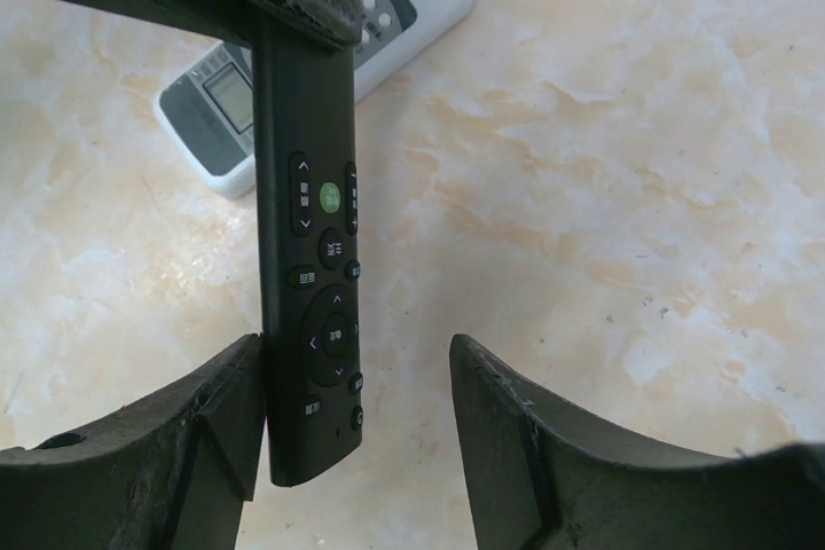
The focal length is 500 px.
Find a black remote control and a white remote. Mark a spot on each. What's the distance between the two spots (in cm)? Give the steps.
Black remote control: pixel (300, 73), depth ≈ 12.7 cm
White remote: pixel (203, 105), depth ≈ 19.4 cm
Gap across the image ≈ 5.0 cm
Depth gap = 19.4 − 12.7 = 6.7 cm
Straight-line distance = √(gap across the image² + depth gap²) = √(5.0² + 6.7²) = 8.4 cm
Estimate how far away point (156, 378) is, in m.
0.20
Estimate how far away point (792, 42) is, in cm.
18.6
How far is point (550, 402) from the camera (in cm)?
9.3
